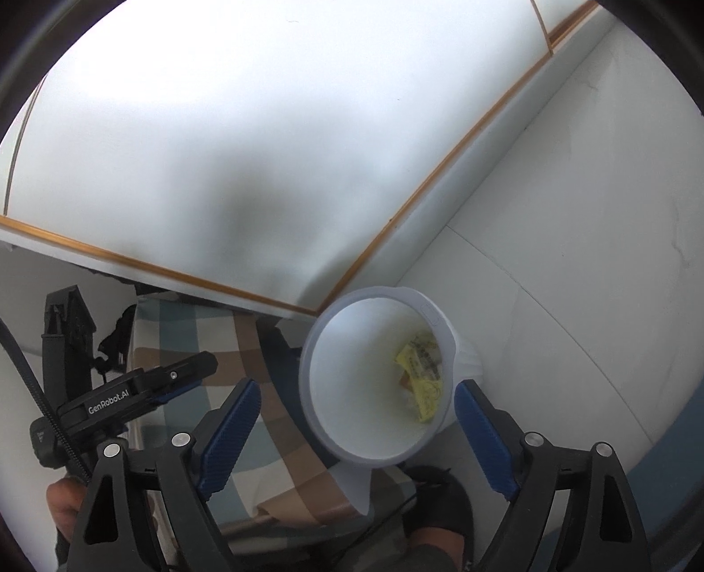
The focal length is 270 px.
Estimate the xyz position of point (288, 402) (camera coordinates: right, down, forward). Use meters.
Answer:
(-0.091, 0.163, 0.356)

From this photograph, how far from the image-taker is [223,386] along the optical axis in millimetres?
319

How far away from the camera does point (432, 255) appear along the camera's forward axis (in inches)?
19.97

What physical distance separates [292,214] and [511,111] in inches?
17.33

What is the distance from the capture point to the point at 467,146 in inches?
15.28

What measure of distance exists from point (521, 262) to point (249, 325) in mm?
459

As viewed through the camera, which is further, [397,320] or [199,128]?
[397,320]

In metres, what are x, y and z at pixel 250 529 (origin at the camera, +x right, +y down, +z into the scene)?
(-0.090, 0.207, 0.154)

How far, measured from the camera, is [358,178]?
1.166ft

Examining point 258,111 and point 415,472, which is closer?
point 258,111

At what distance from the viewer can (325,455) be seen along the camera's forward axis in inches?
10.91

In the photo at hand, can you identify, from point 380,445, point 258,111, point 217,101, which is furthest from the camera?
point 380,445

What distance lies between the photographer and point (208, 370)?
0.517 ft

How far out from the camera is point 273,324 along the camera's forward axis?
20.98 inches

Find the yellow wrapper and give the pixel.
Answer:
[419, 371]

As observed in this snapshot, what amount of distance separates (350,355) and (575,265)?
382 mm

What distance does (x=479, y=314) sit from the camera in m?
0.419

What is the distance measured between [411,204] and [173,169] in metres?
0.347
